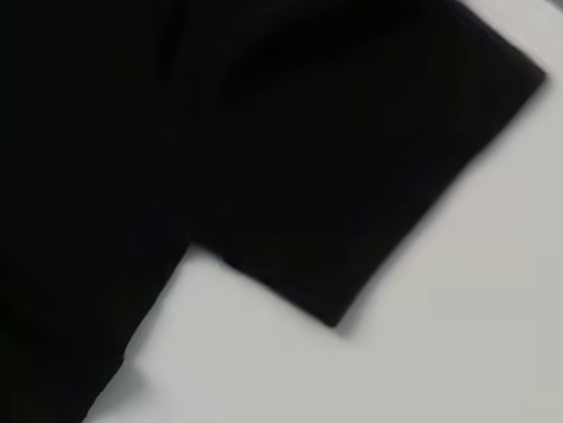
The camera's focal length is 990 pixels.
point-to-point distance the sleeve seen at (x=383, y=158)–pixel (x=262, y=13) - 92 millimetres.
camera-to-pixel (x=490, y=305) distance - 491 millimetres.
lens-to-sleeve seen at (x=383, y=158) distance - 489 millimetres.
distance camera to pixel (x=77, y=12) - 458 millimetres.
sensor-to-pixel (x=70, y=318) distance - 427 millimetres.
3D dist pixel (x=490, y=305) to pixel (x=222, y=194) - 142 millimetres.
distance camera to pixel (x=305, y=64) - 484 millimetres.
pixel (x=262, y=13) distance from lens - 471 millimetres.
